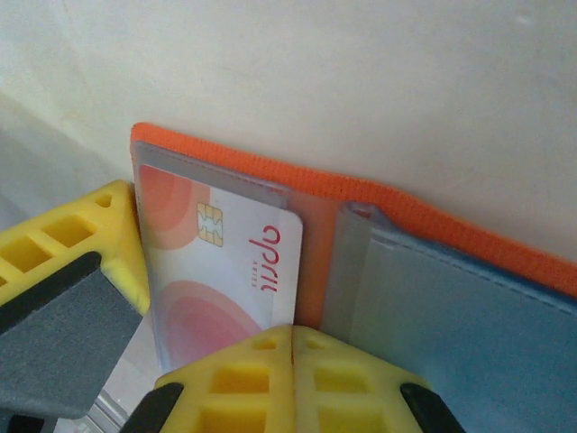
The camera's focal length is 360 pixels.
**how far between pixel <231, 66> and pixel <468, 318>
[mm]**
Estimated: 74 millimetres.

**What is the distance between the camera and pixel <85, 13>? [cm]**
The camera is 9.9 centimetres from pixel <85, 13>.

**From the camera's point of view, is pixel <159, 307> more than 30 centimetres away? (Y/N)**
N

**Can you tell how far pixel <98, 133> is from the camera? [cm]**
Somewhere near 11.7 centimetres.

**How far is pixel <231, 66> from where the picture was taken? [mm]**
Pixel <231, 66> sits about 81 millimetres away.

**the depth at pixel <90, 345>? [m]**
Its depth is about 0.094 metres.

